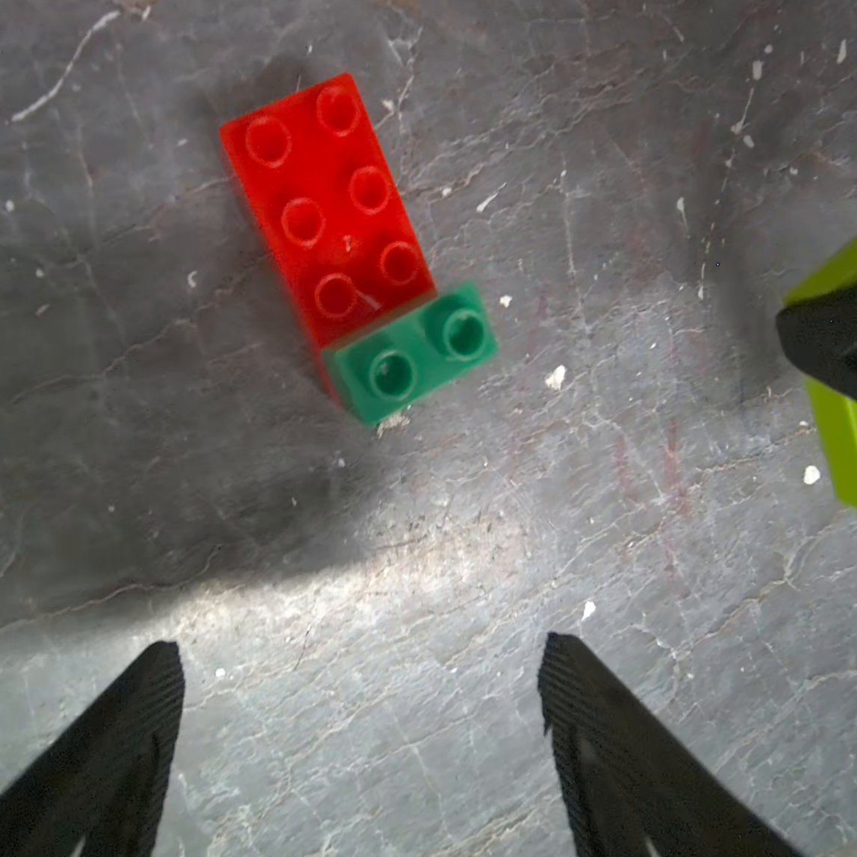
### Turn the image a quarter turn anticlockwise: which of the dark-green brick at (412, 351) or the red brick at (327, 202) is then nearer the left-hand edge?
the red brick

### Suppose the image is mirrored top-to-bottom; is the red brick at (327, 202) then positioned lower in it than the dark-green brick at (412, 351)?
yes

